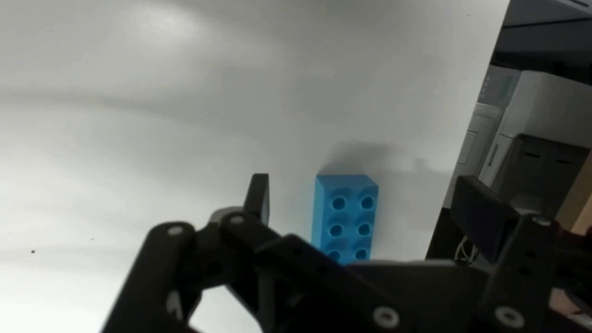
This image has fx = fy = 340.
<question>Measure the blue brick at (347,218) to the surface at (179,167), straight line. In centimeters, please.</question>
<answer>About 9.3 centimeters, straight-line.</answer>
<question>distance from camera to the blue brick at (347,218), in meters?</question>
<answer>Roughly 0.182 meters.</answer>
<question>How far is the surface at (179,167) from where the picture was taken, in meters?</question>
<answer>The depth is 0.180 meters.</answer>
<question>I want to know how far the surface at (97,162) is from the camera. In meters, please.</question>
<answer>Around 0.172 meters.</answer>
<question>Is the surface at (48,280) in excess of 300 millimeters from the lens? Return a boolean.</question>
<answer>False</answer>
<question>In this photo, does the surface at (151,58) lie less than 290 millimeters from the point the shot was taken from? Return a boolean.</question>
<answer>True</answer>
